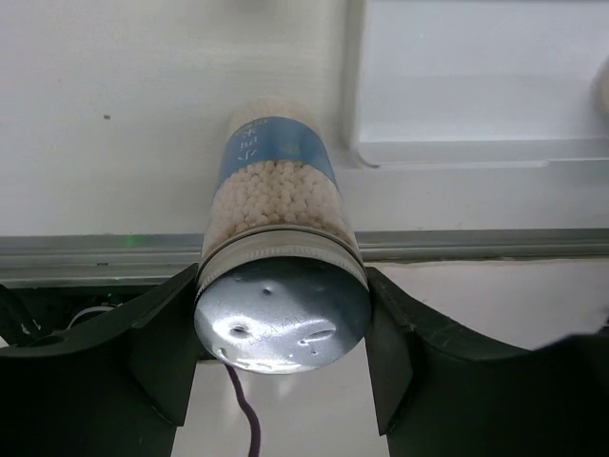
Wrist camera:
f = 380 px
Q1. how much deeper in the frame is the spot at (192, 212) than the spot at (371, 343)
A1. It's 17.6 cm deeper.

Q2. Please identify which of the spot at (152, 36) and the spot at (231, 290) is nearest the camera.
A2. the spot at (231, 290)

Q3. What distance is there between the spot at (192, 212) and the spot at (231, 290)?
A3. Roughly 19.9 cm in a straight line.

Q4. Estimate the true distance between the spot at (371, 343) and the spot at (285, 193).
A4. They're about 6.0 cm apart.

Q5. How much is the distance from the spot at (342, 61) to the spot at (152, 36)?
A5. 12.0 cm or so.

